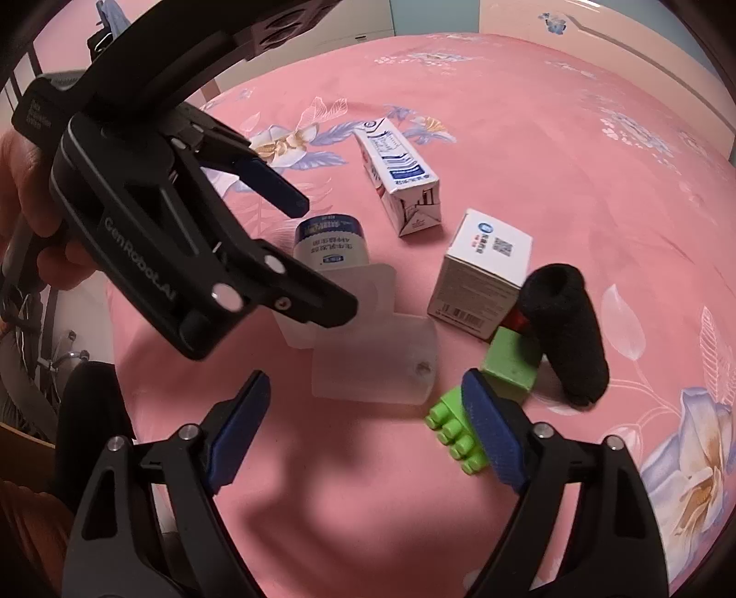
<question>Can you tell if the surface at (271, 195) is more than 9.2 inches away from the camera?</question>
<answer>No</answer>
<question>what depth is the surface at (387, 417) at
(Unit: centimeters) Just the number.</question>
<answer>14.1</answer>
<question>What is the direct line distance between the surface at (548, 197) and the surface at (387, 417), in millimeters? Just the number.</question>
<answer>237</answer>
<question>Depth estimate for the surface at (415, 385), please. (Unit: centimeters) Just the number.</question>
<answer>11.9</answer>
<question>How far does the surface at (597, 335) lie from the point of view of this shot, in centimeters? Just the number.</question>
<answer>9.8</answer>
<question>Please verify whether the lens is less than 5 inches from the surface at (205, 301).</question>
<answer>Yes</answer>
